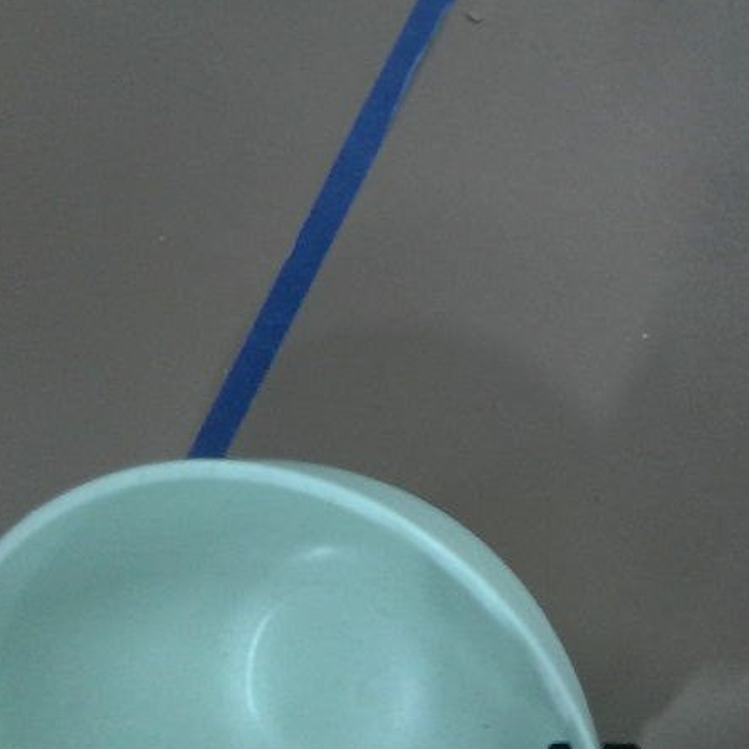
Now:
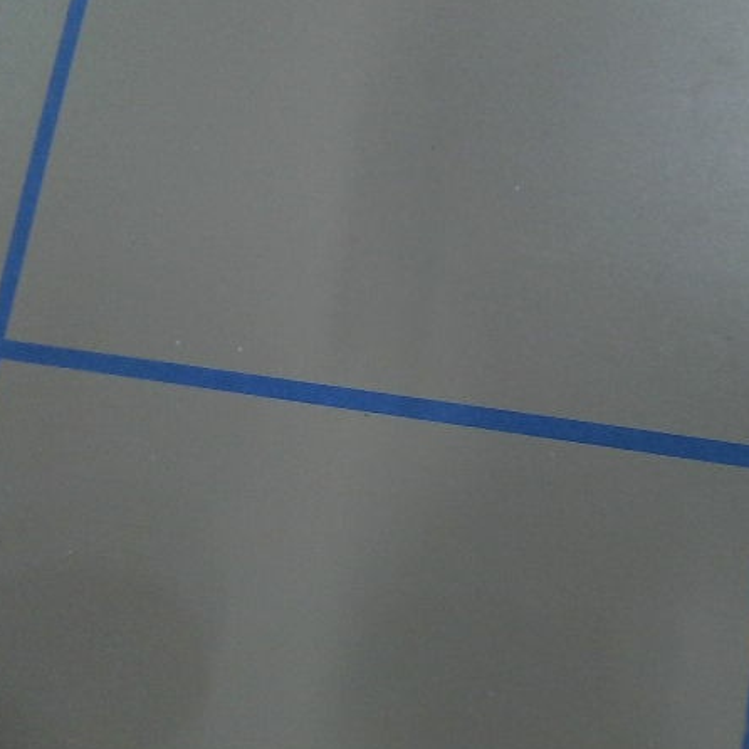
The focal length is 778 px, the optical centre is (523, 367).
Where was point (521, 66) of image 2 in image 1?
out of view
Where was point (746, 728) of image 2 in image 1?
[285, 243]
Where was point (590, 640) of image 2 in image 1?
[130, 67]
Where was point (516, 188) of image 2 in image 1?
out of view
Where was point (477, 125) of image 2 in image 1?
out of view
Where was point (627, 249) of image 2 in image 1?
out of view
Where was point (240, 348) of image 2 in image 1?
out of view
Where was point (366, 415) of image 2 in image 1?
out of view
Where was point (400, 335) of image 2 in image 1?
out of view
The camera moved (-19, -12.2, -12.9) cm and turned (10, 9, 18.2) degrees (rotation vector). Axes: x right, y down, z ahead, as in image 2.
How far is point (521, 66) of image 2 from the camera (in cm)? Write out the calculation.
Match in image 1: out of view, so can't triangulate
Depth ≈ 38.2 cm
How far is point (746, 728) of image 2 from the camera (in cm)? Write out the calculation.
Match in image 1: (285, 243)
Lens distortion: small
With the camera's turn undone = (285, 243) rotated by (-10, -9, -18.2) degrees = (139, 480)
Parallax in x = 139 - 746 = -607 px
Pixels from centre = 139 - 523 = -384 px
Depth = (focal length * move right - pixels from centre * move ahead) / parallax = (778 * (-19) - (-384) * (-12.9)) / (-607) = (-14782 - 4953.6) / (-607) = -19735.6 / (-607) = 32.5 cm
